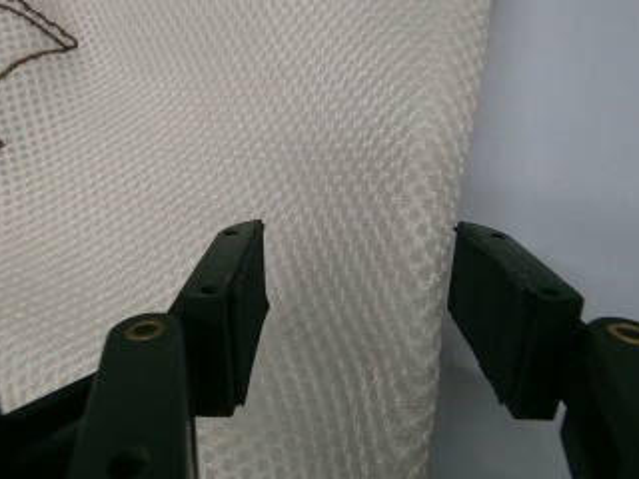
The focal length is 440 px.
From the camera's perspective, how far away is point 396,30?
0.151 m

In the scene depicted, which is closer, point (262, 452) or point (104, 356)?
point (104, 356)

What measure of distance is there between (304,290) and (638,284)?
0.092 m

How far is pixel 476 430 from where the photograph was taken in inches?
4.38

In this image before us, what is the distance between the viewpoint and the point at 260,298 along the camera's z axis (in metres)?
0.092

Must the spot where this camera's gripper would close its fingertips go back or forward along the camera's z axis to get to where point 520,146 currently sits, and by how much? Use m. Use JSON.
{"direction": "forward", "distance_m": 0.028}

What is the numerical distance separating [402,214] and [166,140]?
4.17 inches

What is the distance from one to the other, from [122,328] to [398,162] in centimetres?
8.1

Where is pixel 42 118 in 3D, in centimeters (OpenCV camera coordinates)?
(-11.5, -5.0, 18.0)

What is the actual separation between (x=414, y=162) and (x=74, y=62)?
16.0cm

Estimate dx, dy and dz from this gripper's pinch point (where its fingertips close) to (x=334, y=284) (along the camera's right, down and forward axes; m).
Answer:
(-0.005, 0.005, -0.001)

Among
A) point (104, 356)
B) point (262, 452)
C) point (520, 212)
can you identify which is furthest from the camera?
point (520, 212)

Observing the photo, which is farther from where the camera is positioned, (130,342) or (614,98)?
(614,98)

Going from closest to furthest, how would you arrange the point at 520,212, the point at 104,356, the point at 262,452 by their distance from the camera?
the point at 104,356 < the point at 262,452 < the point at 520,212

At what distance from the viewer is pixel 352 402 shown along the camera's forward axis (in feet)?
0.310

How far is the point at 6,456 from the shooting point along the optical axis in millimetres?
58

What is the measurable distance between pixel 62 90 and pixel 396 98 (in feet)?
0.474

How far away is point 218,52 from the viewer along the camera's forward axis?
0.176m

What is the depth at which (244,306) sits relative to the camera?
78 mm

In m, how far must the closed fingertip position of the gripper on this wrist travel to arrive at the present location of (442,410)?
0.045

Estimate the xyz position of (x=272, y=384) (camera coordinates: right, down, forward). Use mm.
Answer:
(-11, 34, 101)

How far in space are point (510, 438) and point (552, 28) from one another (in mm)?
141

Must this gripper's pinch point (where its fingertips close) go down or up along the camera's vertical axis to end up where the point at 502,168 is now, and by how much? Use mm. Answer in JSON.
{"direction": "up", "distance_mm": 29}

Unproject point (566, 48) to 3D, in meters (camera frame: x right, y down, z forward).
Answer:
(0.088, -0.068, 0.153)

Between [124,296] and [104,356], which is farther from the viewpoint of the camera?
[124,296]

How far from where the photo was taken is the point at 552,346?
0.070 meters

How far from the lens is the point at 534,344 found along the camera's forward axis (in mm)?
70
